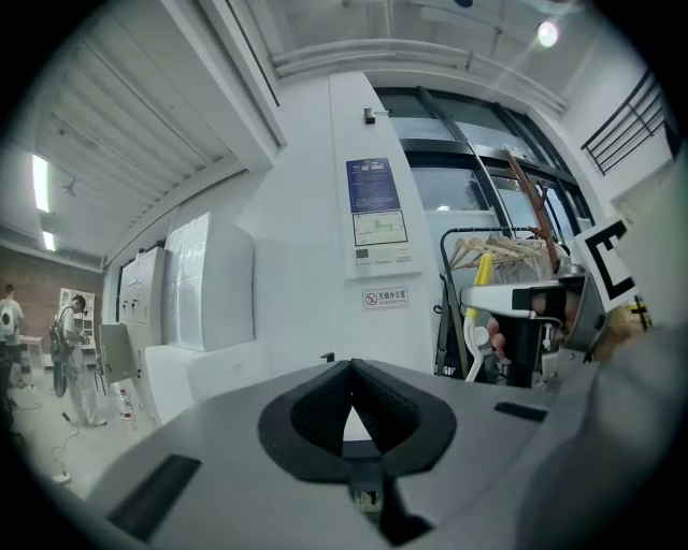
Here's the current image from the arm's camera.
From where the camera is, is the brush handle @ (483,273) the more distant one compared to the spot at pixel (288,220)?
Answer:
no
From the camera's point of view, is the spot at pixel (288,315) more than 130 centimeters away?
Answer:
no
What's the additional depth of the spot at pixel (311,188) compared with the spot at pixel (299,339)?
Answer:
20.1 centimeters
